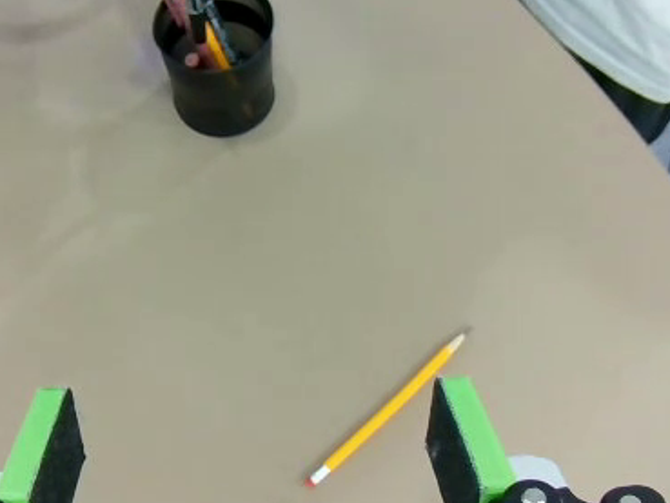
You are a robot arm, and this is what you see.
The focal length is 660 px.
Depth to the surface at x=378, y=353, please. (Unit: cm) 46.7 cm
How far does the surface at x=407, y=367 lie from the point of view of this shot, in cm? 46.6 cm
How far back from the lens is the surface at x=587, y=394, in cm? 47.0 cm
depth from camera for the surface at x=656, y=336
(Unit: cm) 48.6 cm
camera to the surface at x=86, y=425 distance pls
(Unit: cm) 43.4 cm
